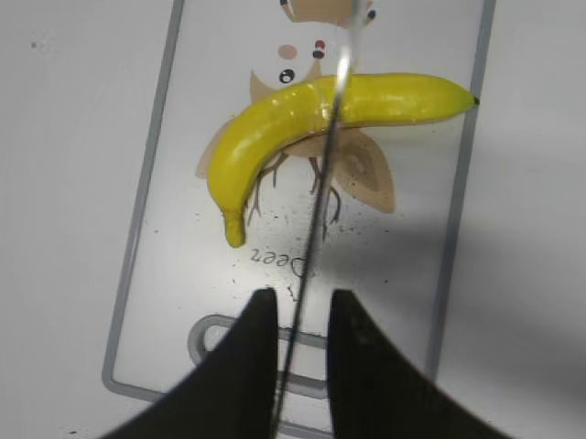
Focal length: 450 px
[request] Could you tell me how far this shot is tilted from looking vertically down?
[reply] 4 degrees.
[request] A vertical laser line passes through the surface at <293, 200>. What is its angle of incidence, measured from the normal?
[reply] 0 degrees.
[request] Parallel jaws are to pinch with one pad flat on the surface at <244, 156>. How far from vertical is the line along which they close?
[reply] 15 degrees.
